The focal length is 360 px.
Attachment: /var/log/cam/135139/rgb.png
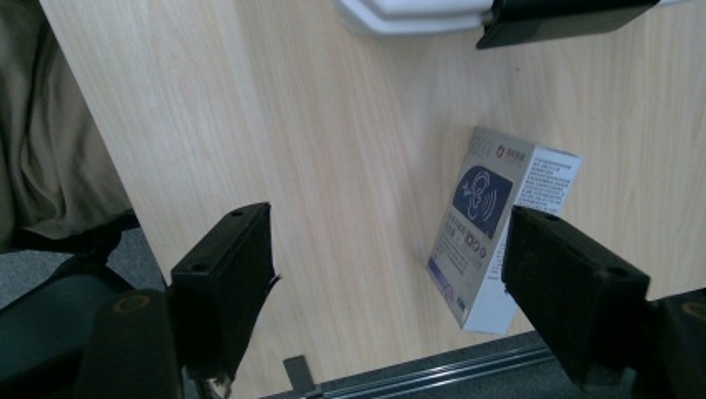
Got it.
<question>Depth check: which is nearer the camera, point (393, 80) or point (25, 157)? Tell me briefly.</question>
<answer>Point (393, 80), I think.</answer>
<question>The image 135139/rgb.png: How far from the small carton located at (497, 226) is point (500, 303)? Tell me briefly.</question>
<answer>Around 0.056 m, point to point.</answer>
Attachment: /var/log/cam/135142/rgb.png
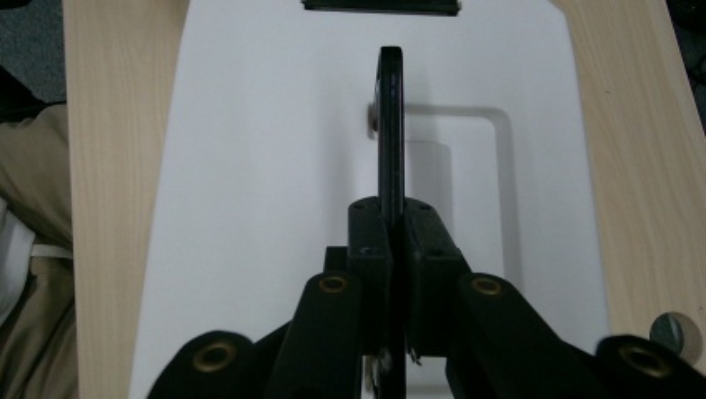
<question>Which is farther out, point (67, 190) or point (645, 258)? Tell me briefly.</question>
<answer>Point (67, 190), I'd say.</answer>
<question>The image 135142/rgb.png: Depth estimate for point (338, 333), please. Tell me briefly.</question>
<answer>Roughly 0.060 m.</answer>
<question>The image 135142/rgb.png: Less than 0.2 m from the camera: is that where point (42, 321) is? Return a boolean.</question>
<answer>False</answer>
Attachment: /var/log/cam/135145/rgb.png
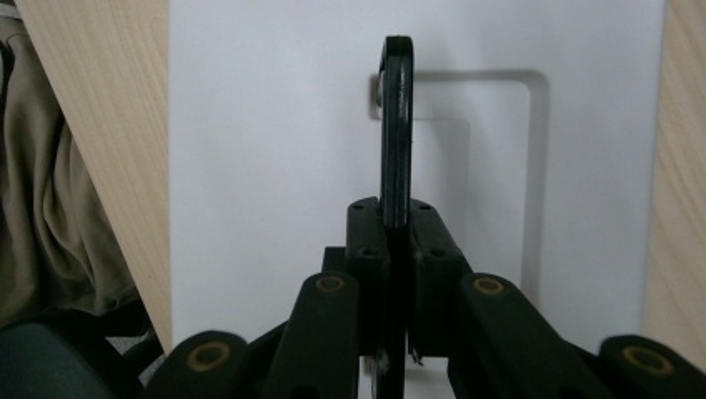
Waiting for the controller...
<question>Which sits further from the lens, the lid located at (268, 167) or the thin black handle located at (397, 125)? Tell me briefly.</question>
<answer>Farther: the lid</answer>
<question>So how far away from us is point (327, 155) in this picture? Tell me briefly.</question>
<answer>Roughly 0.179 m.</answer>
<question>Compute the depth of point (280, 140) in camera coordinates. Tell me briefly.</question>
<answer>Close to 0.181 m.</answer>
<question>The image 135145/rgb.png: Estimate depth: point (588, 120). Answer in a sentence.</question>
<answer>It's 0.162 m away.</answer>
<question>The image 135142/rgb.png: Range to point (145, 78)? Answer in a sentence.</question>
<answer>I'd say 0.335 m.</answer>
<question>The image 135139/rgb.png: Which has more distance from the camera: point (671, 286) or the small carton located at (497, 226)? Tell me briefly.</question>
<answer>point (671, 286)</answer>
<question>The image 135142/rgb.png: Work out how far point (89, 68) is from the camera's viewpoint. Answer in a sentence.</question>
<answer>Point (89, 68) sits about 0.334 m away.</answer>
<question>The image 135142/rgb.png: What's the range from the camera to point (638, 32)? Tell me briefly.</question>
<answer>Maybe 0.368 m.</answer>
